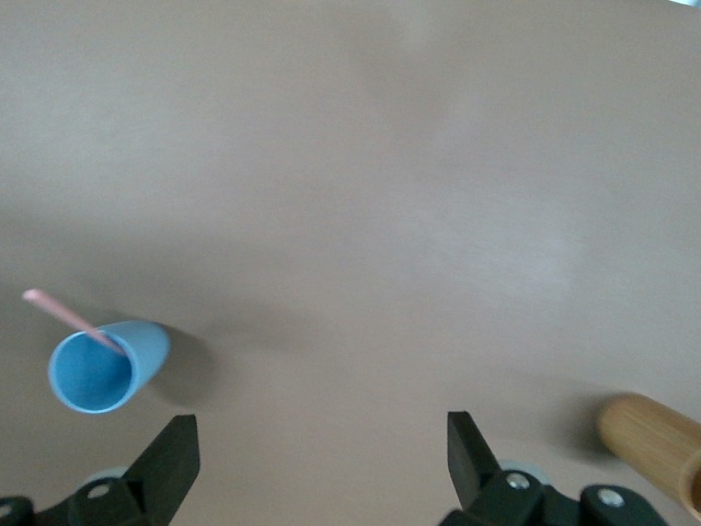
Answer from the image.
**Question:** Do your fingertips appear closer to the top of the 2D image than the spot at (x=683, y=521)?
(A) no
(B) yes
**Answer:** B

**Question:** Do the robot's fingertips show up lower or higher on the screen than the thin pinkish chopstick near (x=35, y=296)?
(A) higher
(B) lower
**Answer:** B

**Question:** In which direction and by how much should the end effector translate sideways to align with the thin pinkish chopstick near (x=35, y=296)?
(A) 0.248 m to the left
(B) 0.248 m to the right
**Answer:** A

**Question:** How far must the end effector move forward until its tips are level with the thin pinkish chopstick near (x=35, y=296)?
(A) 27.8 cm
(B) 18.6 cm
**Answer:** B

